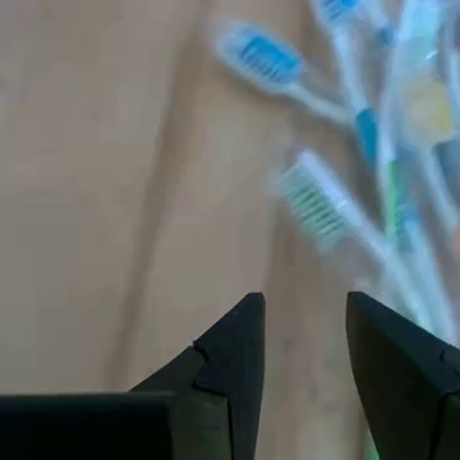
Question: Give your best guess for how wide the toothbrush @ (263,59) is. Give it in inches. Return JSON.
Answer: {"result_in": 0.7}

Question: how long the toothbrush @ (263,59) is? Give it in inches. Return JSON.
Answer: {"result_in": 2.6}

